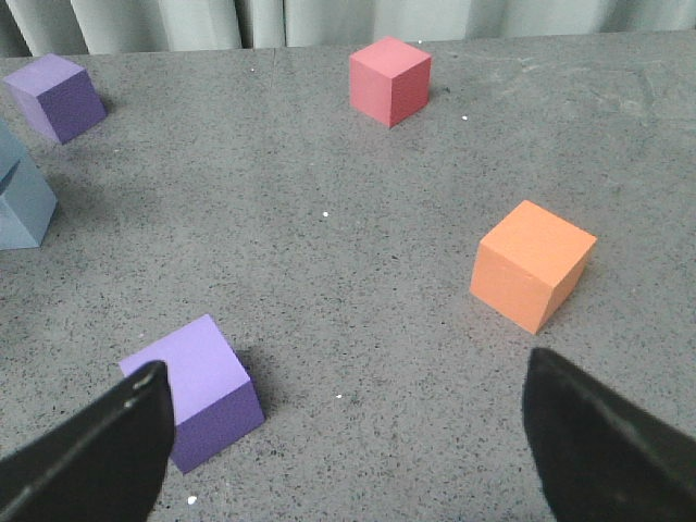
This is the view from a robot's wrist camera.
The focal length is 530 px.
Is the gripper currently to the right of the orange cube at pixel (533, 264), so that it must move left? No
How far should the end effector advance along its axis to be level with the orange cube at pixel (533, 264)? ~24.4 centimeters
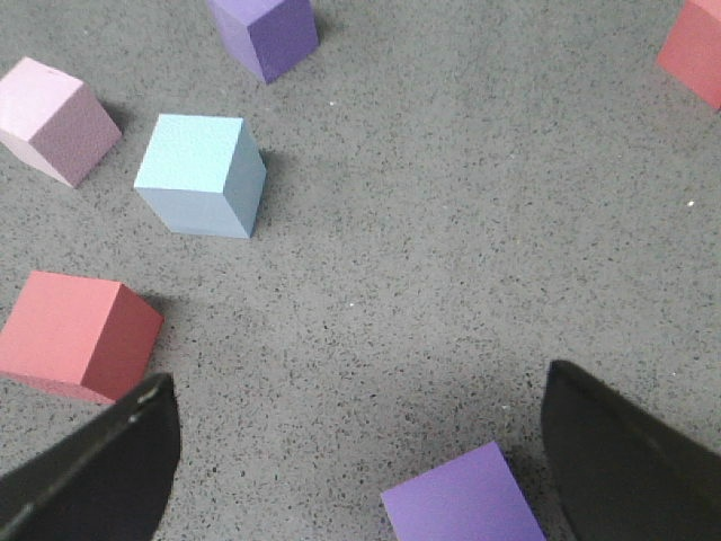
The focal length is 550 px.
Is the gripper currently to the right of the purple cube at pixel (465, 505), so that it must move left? No
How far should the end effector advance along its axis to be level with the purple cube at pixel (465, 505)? ~10.1 centimeters
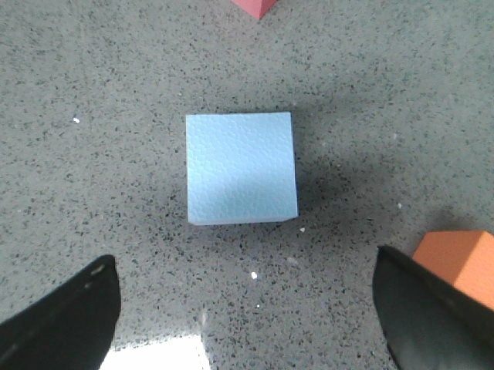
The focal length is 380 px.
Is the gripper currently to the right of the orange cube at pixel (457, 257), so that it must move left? No
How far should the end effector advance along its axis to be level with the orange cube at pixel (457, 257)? ~8.7 centimeters
